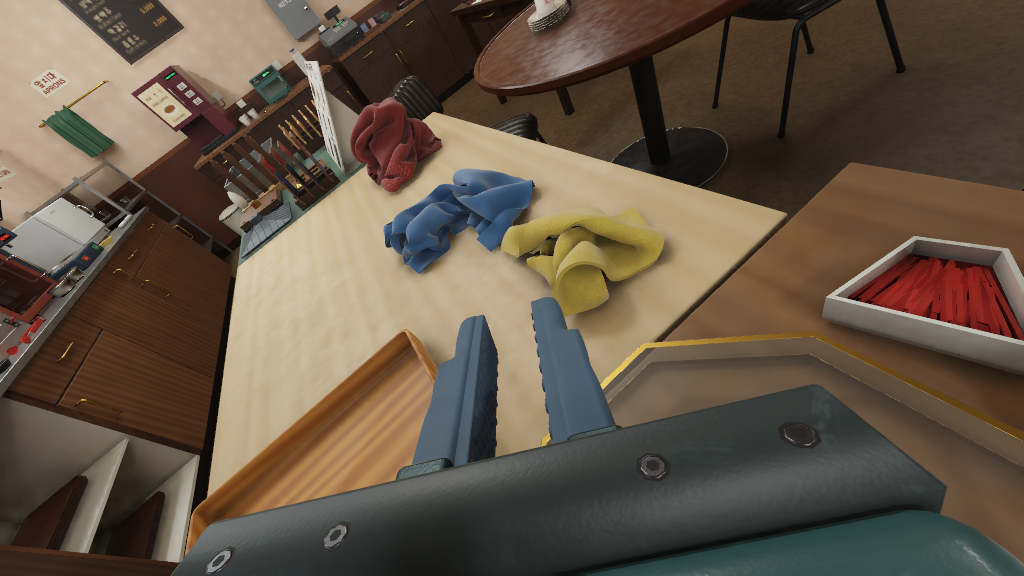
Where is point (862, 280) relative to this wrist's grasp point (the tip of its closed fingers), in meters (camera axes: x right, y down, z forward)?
(0.260, -0.022, 0.122)

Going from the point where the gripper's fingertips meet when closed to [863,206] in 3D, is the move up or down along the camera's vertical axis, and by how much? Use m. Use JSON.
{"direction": "up", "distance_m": 0.091}

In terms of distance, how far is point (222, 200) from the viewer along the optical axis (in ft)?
12.783

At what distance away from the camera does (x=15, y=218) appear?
266.7 cm

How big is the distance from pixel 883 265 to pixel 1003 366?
0.084m

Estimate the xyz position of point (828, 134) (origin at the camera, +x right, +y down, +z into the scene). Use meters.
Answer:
(1.219, -0.591, 1.416)

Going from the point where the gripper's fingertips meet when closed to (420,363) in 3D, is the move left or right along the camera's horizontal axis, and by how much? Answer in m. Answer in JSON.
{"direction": "left", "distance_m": 0.117}

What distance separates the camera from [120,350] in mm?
1857

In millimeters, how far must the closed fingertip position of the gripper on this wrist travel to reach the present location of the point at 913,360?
298

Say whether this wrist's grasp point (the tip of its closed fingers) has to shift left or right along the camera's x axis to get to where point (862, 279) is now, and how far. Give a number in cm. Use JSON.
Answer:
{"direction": "right", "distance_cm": 25.9}

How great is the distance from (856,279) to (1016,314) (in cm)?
7.8

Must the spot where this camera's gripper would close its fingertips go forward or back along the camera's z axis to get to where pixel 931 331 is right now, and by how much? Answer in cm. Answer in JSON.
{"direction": "forward", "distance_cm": 8.8}

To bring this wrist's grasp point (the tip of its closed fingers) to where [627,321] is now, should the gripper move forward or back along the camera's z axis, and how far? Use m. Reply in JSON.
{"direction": "forward", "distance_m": 0.224}

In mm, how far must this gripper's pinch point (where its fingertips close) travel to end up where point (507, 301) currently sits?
321

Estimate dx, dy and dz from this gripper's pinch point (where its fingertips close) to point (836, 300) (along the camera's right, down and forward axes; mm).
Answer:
(237, -7, 117)

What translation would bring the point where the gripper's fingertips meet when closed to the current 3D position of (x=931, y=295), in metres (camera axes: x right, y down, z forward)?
(0.291, -0.011, 0.103)

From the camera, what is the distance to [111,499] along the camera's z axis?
67.09 inches

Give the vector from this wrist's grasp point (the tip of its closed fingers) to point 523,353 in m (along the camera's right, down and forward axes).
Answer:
(0.012, 0.057, 0.258)

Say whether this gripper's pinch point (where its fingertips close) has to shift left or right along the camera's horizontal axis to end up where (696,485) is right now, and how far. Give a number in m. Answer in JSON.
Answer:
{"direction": "right", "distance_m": 0.024}

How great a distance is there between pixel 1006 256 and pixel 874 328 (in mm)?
82
